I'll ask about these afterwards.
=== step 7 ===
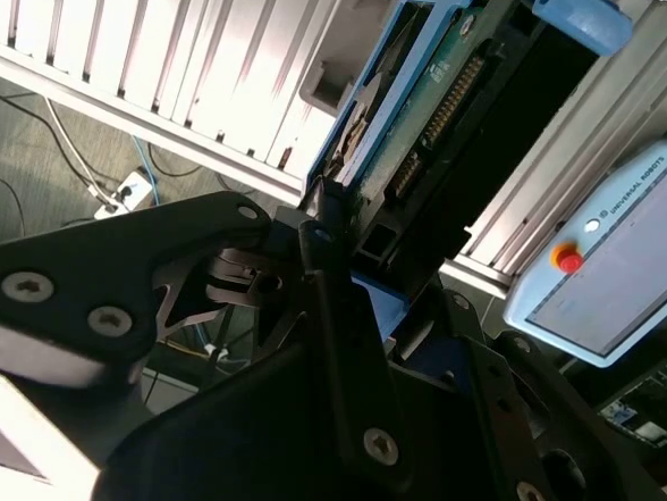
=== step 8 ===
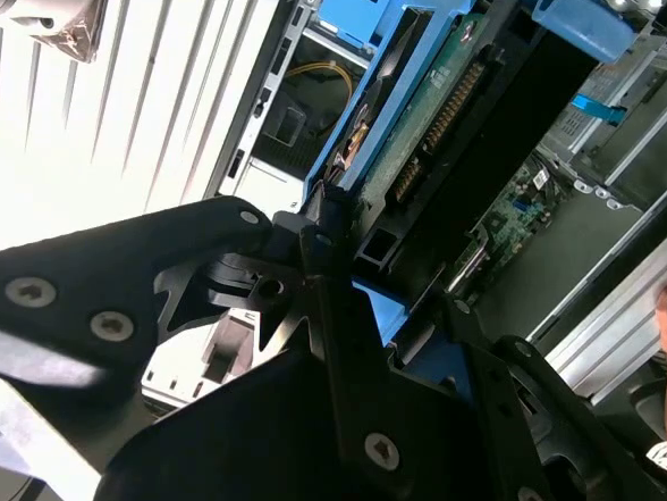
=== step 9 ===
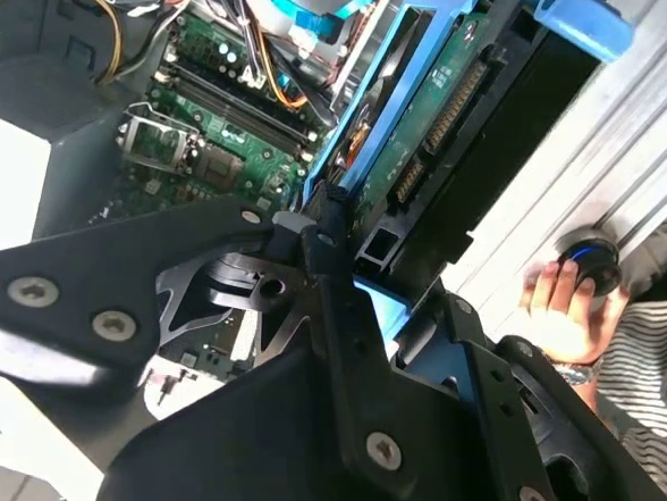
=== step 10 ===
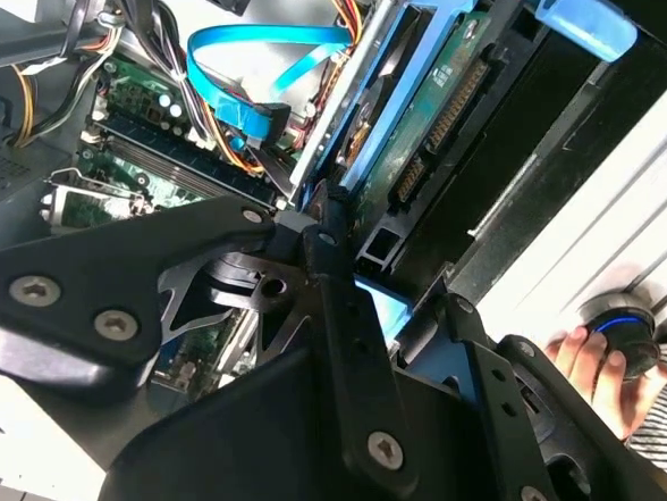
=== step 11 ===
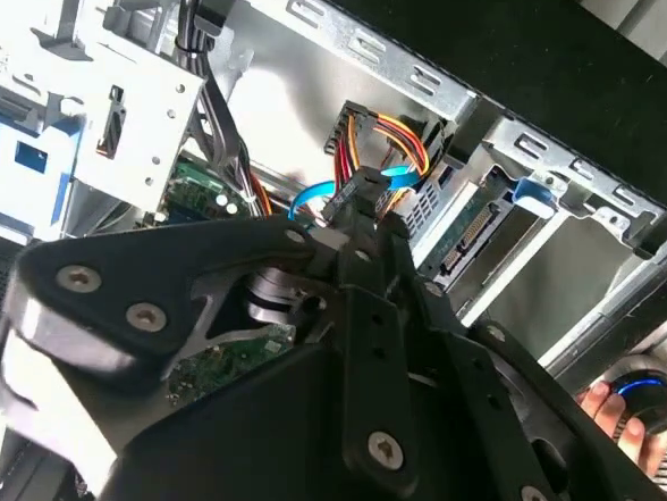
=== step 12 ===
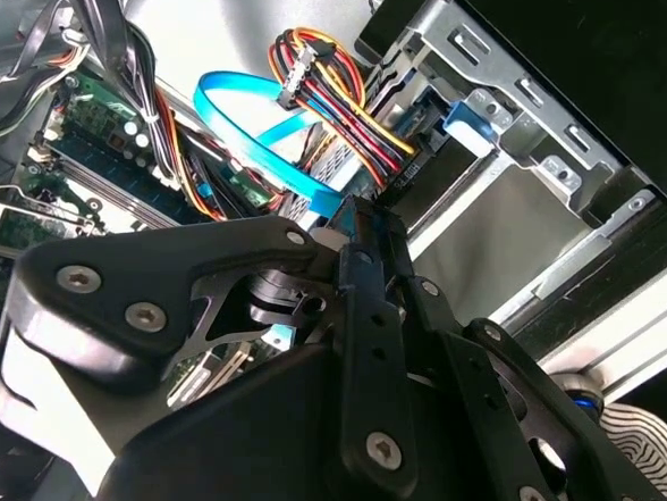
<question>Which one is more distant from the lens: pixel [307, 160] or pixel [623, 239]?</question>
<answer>pixel [307, 160]</answer>
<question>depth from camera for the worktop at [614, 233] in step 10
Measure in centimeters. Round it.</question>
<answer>39 cm</answer>
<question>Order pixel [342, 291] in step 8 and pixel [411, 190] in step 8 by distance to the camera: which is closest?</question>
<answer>pixel [342, 291] in step 8</answer>
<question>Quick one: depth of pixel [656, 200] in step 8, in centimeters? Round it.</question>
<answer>37 cm</answer>
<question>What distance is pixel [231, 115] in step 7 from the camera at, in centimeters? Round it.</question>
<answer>53 cm</answer>
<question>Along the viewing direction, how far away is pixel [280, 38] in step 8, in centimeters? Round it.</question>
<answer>32 cm</answer>
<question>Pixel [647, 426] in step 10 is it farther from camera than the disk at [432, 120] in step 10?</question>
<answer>yep</answer>
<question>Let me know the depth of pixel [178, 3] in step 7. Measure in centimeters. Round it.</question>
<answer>47 cm</answer>
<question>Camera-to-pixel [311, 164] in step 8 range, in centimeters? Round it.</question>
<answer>42 cm</answer>
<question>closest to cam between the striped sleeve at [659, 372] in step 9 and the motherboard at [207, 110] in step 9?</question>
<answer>the motherboard</answer>
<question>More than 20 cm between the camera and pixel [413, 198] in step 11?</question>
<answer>yep</answer>
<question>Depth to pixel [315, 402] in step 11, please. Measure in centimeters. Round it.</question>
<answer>7 cm</answer>
